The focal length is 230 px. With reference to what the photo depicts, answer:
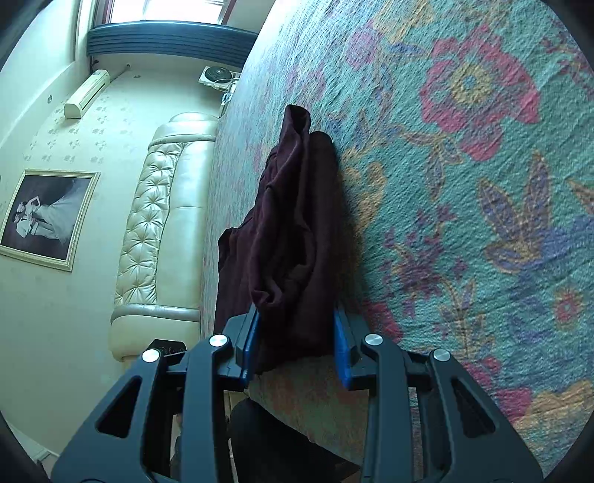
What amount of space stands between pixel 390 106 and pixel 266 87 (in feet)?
1.532

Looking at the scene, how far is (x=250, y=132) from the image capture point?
1.759ft

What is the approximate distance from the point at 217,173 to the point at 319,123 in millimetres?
1109

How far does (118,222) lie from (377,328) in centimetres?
191.0

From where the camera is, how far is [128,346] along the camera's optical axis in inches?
36.84

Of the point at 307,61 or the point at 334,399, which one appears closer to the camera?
the point at 334,399

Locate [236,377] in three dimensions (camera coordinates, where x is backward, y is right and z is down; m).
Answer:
(-0.065, -0.020, 0.046)

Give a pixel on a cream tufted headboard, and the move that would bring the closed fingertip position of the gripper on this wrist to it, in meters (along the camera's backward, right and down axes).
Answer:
(155,223), offset (-1.170, -0.916, -0.153)

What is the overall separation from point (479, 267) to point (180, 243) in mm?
1416

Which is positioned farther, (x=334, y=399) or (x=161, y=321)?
(x=161, y=321)

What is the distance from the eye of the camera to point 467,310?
0.077 m

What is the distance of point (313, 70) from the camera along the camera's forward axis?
238mm

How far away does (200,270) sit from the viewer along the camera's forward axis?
1242 millimetres

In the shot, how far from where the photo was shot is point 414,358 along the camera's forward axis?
73mm

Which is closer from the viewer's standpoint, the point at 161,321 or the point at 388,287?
the point at 388,287

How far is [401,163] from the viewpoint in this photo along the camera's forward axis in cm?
12.0

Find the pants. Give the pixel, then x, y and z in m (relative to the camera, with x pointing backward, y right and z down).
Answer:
(293, 230), at (-0.143, -0.002, -0.006)

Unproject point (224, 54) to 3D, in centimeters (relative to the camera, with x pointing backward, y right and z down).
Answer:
(-211.4, -91.5, -240.6)

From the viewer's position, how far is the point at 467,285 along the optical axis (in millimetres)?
79
